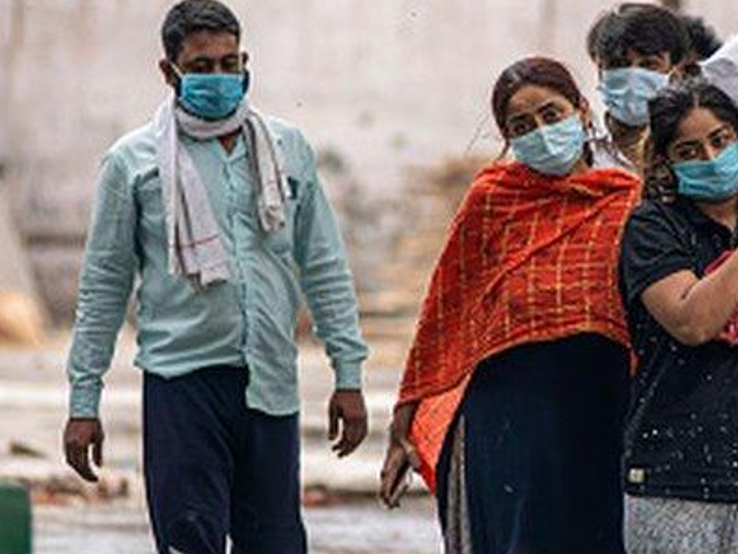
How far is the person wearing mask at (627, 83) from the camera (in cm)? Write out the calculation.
Endpoints: (628, 1), (638, 172)
Real size: about 36.1 cm
Apparent size = sqrt((638 - 628)^2 + (172 - 1)^2) = 171 px
Focal length: about 6220 px
Distance = focal length * real size / apparent size = 6220 * 36.1 / 171 = 1313.1 cm
